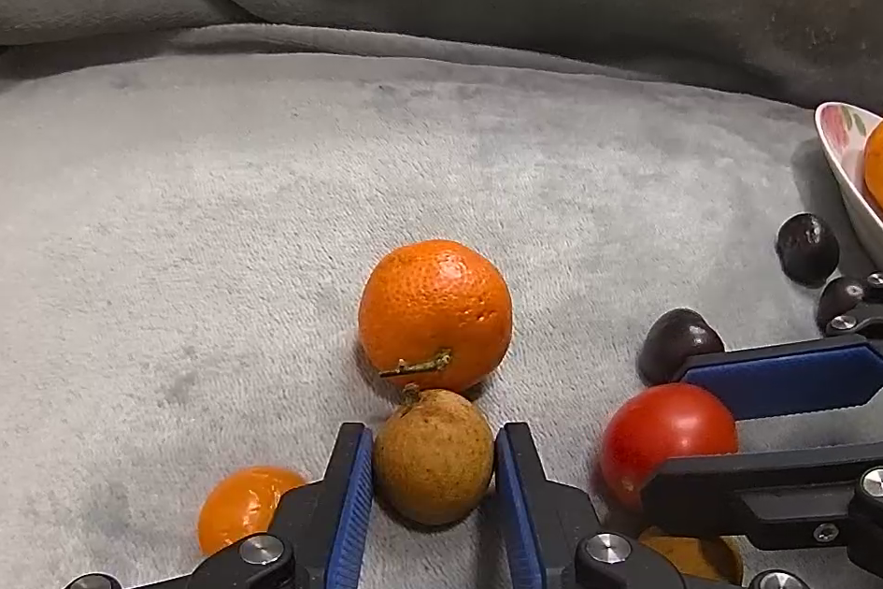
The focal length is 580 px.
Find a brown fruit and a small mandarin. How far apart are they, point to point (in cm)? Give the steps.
Brown fruit: pixel (434, 455), depth ≈ 11.0 cm
Small mandarin: pixel (240, 505), depth ≈ 9.8 cm
Difference in the image plane ≈ 3.7 cm
Depth difference = 11.0 − 9.8 = 1.2 cm
Straight-line distance = √(difference in the image plane² + depth difference²) = √(3.7² + 1.2²) = 3.9 cm
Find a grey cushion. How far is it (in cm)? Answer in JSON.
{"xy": [148, 250], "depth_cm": 15.4}
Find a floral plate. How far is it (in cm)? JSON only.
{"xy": [844, 137], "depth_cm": 24.4}
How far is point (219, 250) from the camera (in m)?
0.16
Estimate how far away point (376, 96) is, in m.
0.22
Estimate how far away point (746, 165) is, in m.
0.23
